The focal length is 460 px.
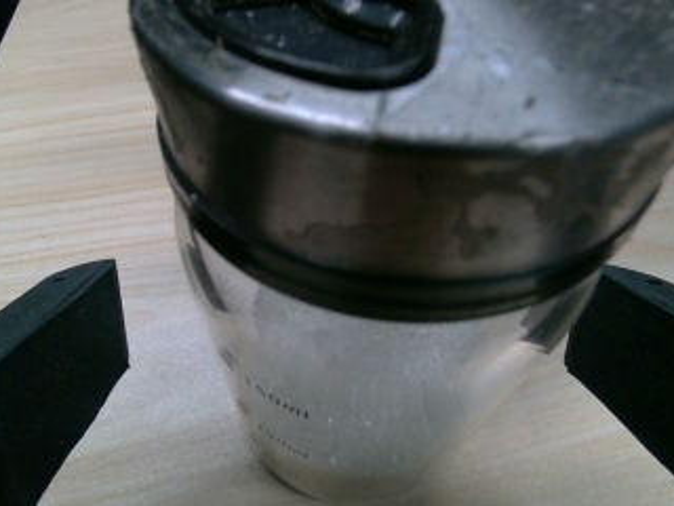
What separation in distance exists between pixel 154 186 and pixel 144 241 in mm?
30

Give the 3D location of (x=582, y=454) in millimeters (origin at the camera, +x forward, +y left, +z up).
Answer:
(138, -71, -59)

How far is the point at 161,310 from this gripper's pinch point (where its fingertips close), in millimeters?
81

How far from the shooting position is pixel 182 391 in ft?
0.466

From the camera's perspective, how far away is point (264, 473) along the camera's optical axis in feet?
0.420

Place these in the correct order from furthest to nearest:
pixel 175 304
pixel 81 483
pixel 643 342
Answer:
1. pixel 175 304
2. pixel 81 483
3. pixel 643 342

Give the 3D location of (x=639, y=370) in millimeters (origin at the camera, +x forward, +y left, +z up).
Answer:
(82, -51, -20)

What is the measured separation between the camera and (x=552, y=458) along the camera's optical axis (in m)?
0.137

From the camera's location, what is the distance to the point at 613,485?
13.3 centimetres

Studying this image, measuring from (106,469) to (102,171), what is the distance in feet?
0.418

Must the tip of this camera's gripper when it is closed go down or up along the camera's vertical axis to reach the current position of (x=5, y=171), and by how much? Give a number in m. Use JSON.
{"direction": "up", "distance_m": 0.043}

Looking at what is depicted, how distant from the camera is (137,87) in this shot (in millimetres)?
235

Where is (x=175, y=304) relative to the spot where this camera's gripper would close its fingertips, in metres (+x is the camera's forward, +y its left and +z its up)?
(0.048, 0.060, -0.012)

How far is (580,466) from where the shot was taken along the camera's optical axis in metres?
0.136

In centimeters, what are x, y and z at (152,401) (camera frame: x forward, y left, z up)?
(13.9, 5.8, -4.7)

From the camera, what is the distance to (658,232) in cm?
19.7

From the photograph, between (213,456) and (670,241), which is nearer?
(213,456)

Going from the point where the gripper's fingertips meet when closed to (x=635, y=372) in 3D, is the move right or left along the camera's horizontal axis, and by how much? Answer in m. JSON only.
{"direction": "right", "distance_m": 0.050}

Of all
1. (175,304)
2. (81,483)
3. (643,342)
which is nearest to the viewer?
(643,342)

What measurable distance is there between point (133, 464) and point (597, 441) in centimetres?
13.7

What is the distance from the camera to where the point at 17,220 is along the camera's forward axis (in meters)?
0.177

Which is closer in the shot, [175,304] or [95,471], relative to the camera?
[95,471]

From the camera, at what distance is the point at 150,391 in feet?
0.463

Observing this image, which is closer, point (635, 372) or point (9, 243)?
point (635, 372)

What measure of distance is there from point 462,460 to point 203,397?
80 millimetres

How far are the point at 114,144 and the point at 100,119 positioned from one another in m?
0.023

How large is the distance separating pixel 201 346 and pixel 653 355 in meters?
0.123
